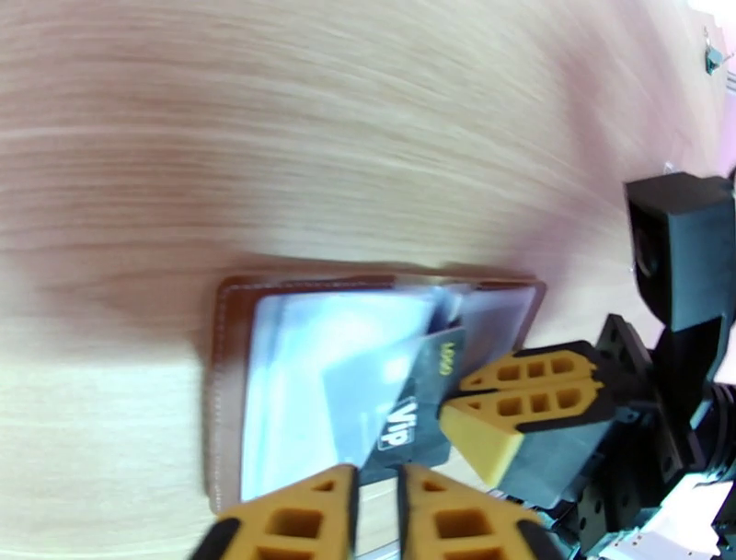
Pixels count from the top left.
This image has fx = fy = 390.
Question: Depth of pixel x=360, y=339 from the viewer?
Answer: It's about 12.3 centimeters away.

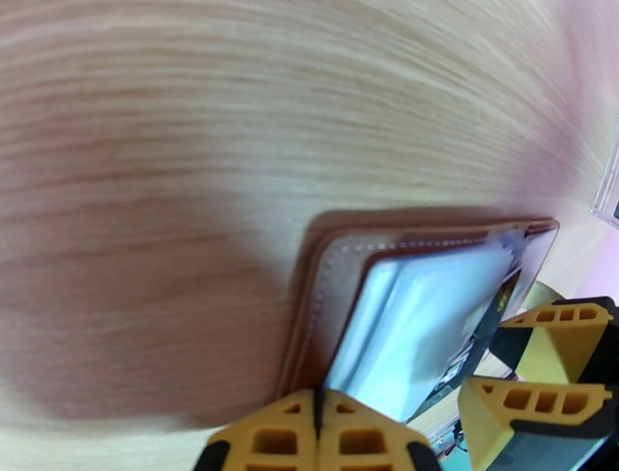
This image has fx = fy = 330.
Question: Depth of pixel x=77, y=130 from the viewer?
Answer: It's about 3.2 centimeters away.

